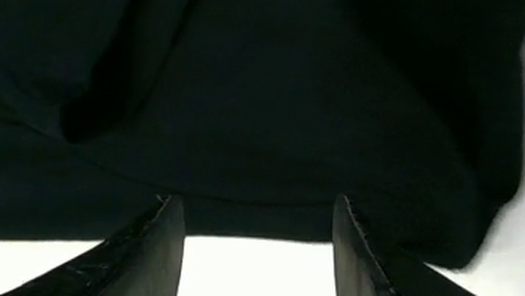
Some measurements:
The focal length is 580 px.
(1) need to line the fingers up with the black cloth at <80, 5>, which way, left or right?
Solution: left
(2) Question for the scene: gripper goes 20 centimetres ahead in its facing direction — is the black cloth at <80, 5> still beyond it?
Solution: no
